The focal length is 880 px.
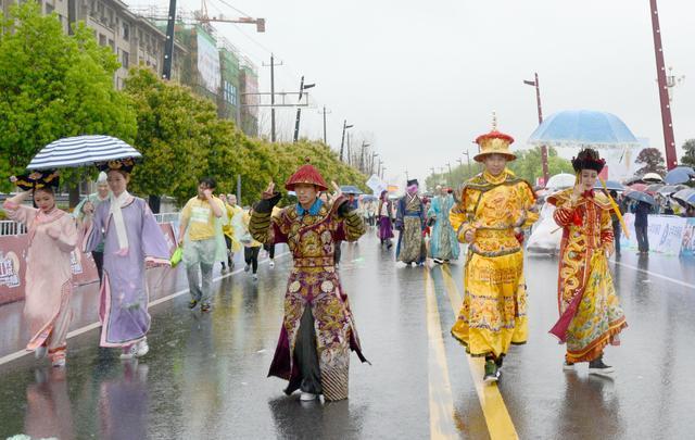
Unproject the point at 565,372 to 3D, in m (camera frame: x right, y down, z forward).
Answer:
(1.76, 1.23, 7.10)

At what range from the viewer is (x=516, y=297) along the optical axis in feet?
22.6

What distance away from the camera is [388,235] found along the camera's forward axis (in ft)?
89.7

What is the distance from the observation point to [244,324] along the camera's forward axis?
33.3 feet

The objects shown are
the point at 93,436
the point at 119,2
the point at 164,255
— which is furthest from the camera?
the point at 119,2

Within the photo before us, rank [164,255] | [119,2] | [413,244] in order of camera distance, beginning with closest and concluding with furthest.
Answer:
[164,255], [413,244], [119,2]

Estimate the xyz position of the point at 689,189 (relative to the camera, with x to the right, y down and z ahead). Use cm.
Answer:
(855, -76, 2195)

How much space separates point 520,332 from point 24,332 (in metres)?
5.98

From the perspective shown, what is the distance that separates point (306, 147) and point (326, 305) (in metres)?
60.6

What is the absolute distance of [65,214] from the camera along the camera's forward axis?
26.8 ft

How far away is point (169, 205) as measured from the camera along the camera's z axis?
59.7 metres

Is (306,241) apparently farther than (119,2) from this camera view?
No

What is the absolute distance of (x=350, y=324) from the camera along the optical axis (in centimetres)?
629

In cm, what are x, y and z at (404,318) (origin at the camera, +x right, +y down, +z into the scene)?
(67, 116, 1027)

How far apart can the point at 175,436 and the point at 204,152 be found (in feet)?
89.0

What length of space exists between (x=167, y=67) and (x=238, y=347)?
19816 mm

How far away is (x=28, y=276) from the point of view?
8.05 metres

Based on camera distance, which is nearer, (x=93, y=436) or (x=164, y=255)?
(x=93, y=436)

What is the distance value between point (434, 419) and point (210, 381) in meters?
2.13

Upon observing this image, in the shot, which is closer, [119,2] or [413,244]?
[413,244]

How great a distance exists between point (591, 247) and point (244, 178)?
115ft

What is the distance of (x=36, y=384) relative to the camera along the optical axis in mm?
7031

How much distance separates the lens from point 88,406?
20.2ft
